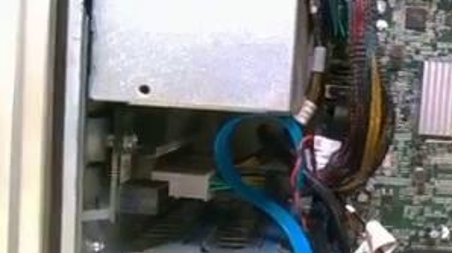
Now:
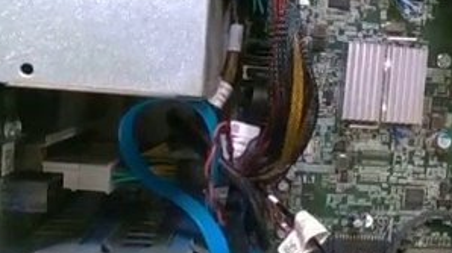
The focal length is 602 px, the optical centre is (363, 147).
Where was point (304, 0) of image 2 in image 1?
[382, 23]
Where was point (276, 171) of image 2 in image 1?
[356, 183]
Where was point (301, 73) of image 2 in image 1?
[378, 91]
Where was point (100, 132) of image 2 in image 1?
[198, 146]
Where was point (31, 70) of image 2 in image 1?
[147, 90]
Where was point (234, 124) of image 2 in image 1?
[317, 139]
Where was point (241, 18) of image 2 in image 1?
[324, 42]
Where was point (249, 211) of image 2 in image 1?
[331, 219]
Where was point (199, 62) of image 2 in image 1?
[287, 82]
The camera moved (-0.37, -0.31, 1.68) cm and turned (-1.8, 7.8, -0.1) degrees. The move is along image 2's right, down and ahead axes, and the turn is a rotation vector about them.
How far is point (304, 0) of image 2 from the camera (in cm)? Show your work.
Match in image 1: (382, 23)
Lens distortion: small
Corrected for the turn = (382, 23) rotated by (1.8, -7.8, 0.1) degrees = (300, 2)
Parallax in x = 300 - 304 = -4 px, too small to triangulate
Estimated depth: about 30.8 cm
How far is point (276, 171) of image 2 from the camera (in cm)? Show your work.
Match in image 1: (356, 183)
Lens distortion: small
Corrected for the turn = (356, 183) rotated by (1.8, -7.8, 0.1) degrees = (273, 164)
Parallax in y = 164 - 171 = -7 px, too small to triangulate
Estimated depth: about 26.1 cm
